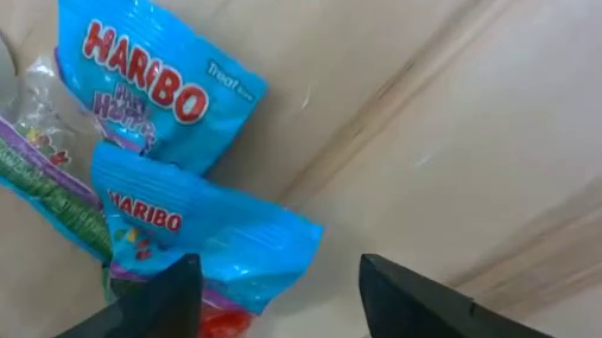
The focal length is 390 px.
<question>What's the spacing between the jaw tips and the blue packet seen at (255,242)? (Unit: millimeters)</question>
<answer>13 mm</answer>
